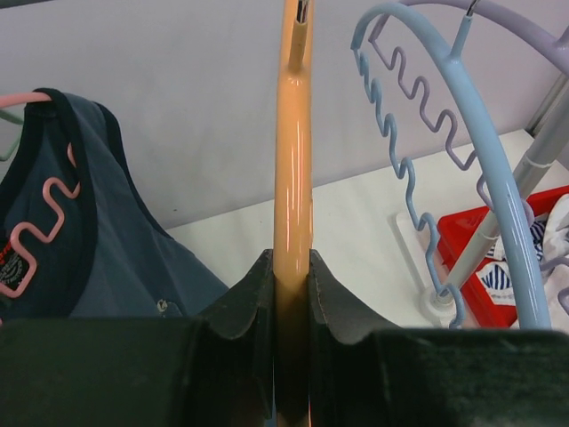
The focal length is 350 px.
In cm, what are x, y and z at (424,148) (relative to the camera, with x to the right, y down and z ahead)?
(30.5, -14.8, 77.8)

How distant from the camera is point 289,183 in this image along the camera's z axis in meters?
0.110

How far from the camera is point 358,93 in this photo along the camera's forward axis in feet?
1.980

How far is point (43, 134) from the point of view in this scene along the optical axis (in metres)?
0.281

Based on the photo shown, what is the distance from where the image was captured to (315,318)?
8.0 centimetres

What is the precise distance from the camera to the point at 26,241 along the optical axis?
26.0cm

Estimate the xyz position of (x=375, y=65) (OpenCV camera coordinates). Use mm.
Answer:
(142, -244, 568)

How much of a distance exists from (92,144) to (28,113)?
0.175 feet

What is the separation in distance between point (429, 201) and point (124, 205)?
58.4cm

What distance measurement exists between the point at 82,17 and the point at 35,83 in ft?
0.352

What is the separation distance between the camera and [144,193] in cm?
62.9

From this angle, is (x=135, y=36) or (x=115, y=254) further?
(x=135, y=36)

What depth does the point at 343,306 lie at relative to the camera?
0.284 feet

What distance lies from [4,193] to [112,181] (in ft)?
0.309

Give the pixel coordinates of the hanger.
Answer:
(293, 178)

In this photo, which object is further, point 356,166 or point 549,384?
point 356,166

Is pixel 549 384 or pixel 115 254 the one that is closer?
pixel 549 384

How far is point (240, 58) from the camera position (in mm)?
489
